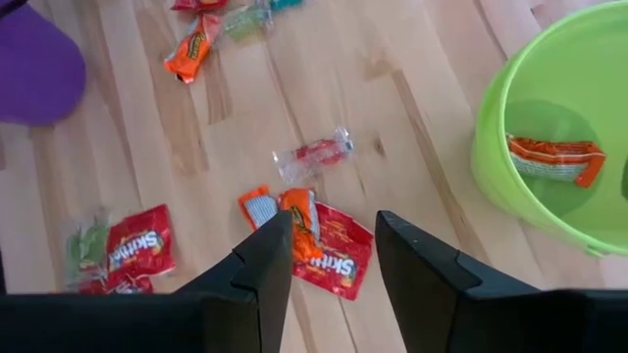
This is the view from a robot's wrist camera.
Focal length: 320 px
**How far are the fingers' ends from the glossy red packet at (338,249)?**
19.5 cm

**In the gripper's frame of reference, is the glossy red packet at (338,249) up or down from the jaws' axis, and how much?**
11.4 cm down

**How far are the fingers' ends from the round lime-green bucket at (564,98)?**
28.3 cm

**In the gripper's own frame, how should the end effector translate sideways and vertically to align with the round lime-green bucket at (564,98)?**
21.1 cm to the right / 2.1 cm up

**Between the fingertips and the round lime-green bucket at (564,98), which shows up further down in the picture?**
the fingertips

